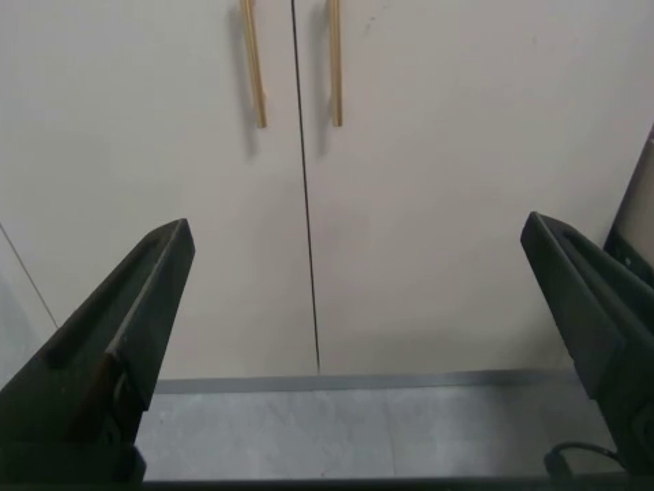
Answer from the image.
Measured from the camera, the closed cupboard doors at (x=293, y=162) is 51.7 centimetres away.
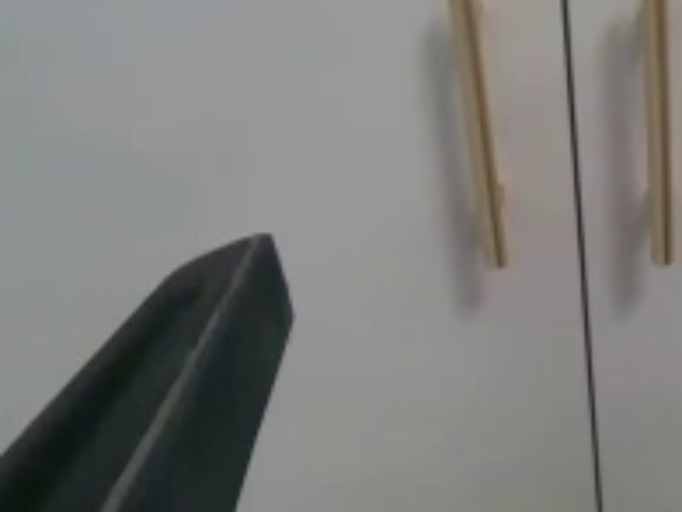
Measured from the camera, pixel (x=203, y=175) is 56.7 centimetres away.
